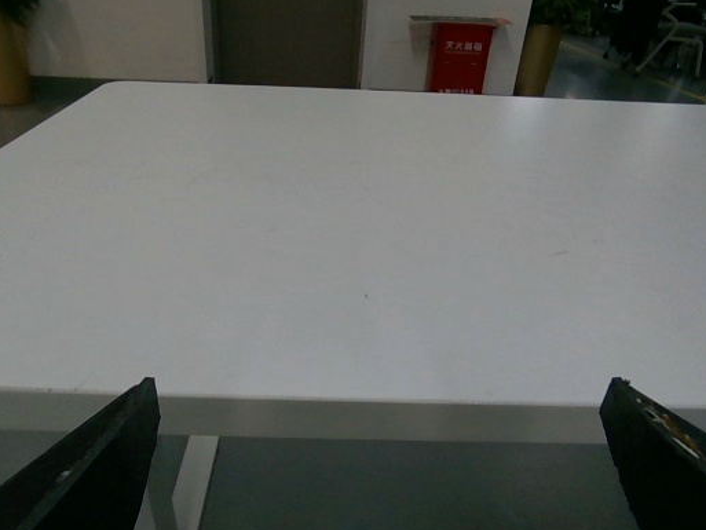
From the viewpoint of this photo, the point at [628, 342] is 29.9cm away.
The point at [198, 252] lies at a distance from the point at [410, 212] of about 17.0cm.
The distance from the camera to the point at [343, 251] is 37.4cm.
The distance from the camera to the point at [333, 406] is 24.6cm.
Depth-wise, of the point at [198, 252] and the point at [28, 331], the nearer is the point at [28, 331].
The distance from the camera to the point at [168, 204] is 42.9cm.
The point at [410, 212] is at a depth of 43.9cm.
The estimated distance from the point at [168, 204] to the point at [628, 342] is 33.3cm.
